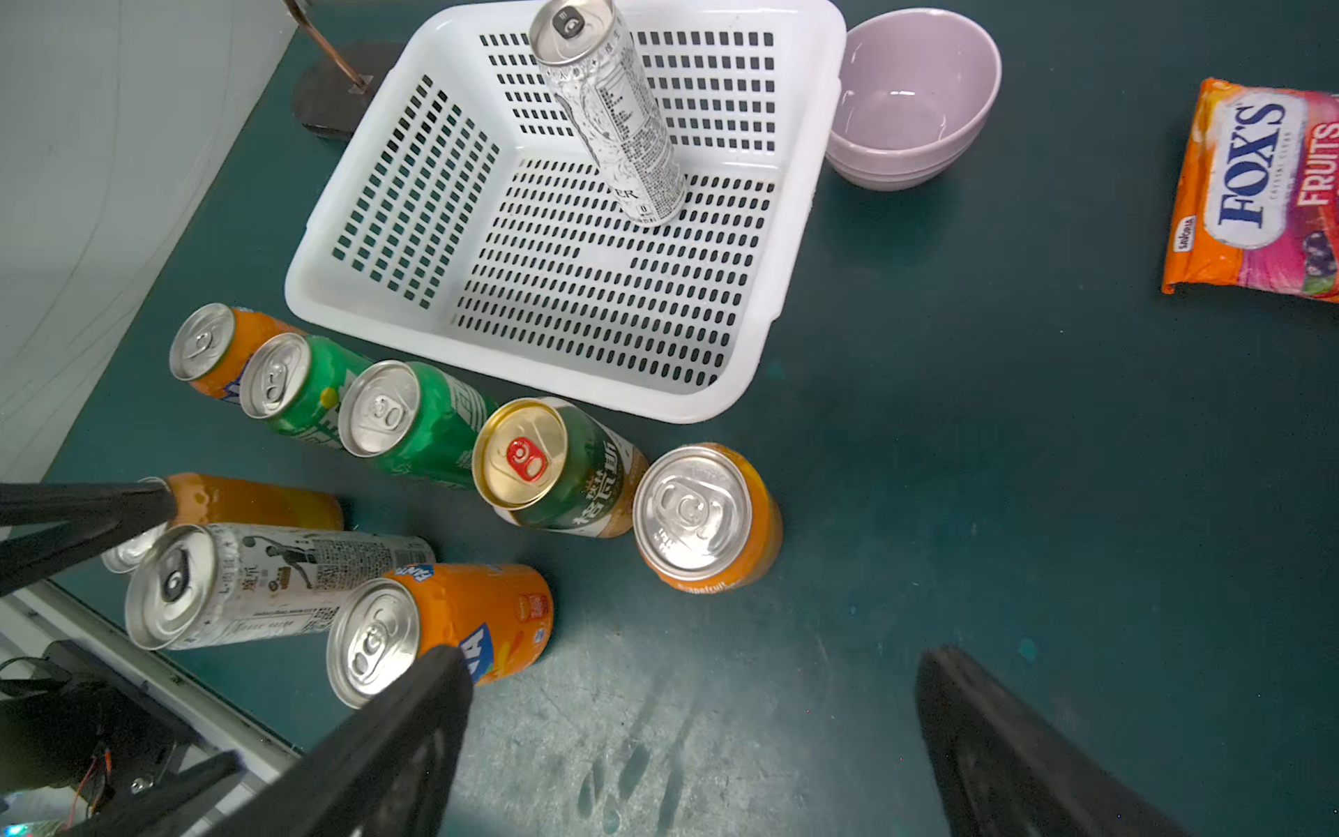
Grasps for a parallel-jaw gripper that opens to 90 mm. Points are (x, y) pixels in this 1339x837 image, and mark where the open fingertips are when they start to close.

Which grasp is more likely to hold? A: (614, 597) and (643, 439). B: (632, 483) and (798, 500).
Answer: B

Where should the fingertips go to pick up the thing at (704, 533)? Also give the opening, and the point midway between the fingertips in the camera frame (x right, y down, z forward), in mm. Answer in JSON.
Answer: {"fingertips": [[667, 604], [747, 442]], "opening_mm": 85, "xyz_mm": [13, 52, 235]}

